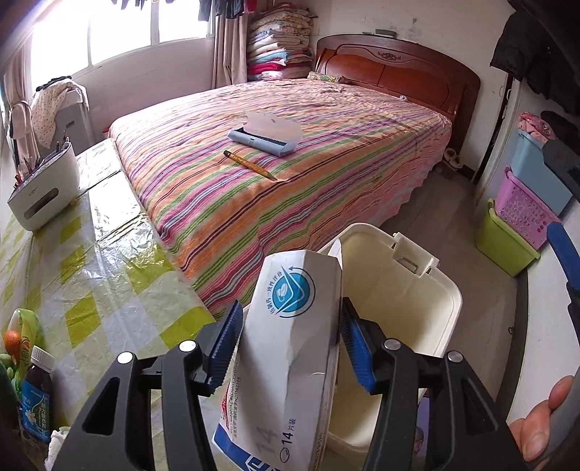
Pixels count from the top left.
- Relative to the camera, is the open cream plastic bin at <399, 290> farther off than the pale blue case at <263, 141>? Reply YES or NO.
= NO.
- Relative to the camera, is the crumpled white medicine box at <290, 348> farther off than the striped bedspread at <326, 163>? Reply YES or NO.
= NO.
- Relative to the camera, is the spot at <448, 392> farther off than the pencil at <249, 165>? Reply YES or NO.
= NO.
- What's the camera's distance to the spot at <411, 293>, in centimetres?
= 25.5
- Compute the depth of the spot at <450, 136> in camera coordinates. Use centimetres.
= 128.9
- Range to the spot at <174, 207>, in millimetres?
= 303
